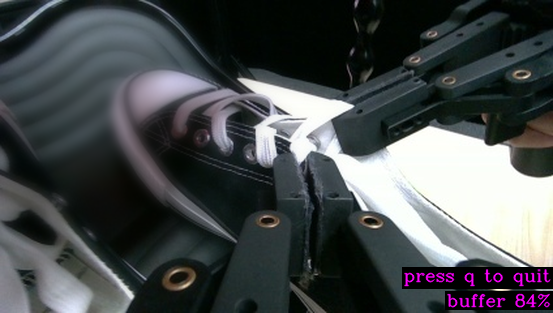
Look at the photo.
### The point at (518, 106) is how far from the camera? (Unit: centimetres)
10 centimeters from the camera.

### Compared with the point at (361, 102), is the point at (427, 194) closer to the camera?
nope

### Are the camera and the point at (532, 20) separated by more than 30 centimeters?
nope

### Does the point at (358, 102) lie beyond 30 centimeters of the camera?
nope

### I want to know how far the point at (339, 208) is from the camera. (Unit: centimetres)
I'd estimate 8 centimeters.

